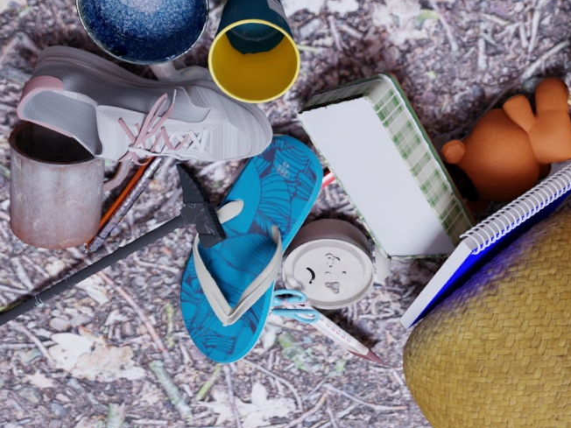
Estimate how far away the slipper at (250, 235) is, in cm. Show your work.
Edge pixels: (289, 137), (201, 352)
Real size across the view ≈ 25.5 cm
Size in the image = √((289 - 201)² + (352 - 137)²) = 232 px
Focal length ≈ 800 px
Depth = focal length · real size / size in the image = 800 · 25.5 / 232 = 87.9 cm
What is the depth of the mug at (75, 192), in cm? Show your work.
Edge pixels: (50, 128), (50, 249)
Real size across the view ≈ 12.3 cm
Size in the image = 249 - 128 = 121 px
Depth = focal length · real size / size in the image = 800 · 12.3 / 121 = 81.3 cm
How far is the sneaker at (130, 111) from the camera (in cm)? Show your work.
Edge pixels: (21, 95), (273, 134)
Real size across the view ≈ 23.9 cm
Size in the image = √((273 - 21)² + (134 - 95)²) = 255 px
Depth = focal length · real size / size in the image = 800 · 23.9 / 255 = 75.0 cm
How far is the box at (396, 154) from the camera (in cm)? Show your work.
Edge pixels: (340, 86), (436, 255)
Real size across the view ≈ 20.2 cm
Size in the image = √((436 - 340)² + (255 - 86)²) = 194 px
Depth = focal length · real size / size in the image = 800 · 20.2 / 194 = 83.3 cm
